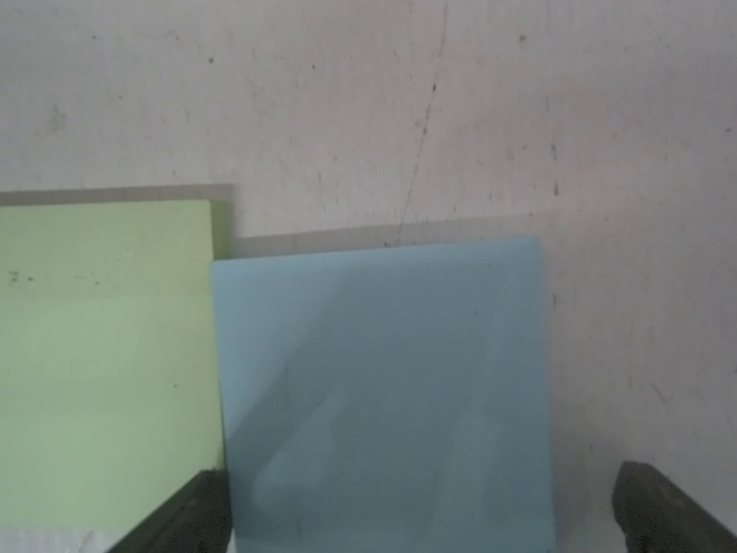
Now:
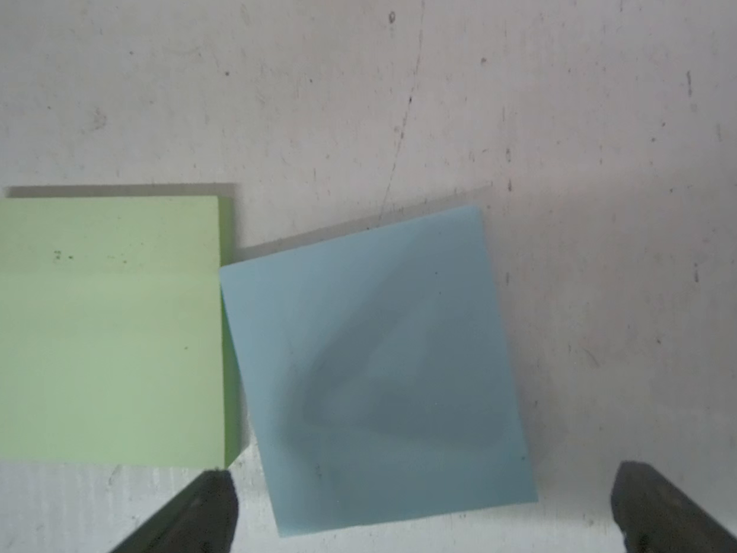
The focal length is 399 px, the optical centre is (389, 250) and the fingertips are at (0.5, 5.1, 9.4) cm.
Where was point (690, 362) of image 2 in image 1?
out of view
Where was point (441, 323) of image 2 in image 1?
[479, 357]
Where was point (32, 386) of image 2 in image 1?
out of view
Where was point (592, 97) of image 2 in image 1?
[654, 79]
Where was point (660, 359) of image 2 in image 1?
out of view
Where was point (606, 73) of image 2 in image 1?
[671, 51]
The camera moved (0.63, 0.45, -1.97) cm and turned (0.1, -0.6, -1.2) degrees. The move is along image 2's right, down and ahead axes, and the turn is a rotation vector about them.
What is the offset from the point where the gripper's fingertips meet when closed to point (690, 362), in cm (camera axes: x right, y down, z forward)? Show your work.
Match in image 1: out of view, so can't triangulate
Depth by eye ≈ 11.2 cm
Right of the camera ≈ 8.4 cm
Down from the camera ≈ 2.9 cm
Offset = (right, down, depth) - fingertips = (8.4, 2.9, 11.2) - (0.5, 5.1, 9.4) = (7.9, -2.2, 1.8) cm
Between the fingers? no
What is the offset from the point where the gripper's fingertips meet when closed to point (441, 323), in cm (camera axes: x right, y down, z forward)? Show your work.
Match in image 1: (479, 357)
Lens distortion: small
With the camera's turn undone = (479, 357) rotated by (-0.1, 0.6, 1.2) degrees = (481, 360)
Shift in x = 481 - 441 = 40 px
Pixels from centre = 481 - 389 = 92 px
Depth = (focal length × move right - pixels from centre × move ahead) / shift = (399 × 0.63 - 92 × (-1.97)) / 40 = (251.37 - (-181.24)) / 40 = 432.61 / 40 = 10.8 cm
Right of the camera ≈ 1.4 cm
Down from the camera ≈ 1.8 cm
Offset = (right, down, depth) - fingertips = (1.4, 1.8, 10.8) - (0.5, 5.1, 9.4) = (0.9, -3.3, 1.4) cm
Between the fingers? no
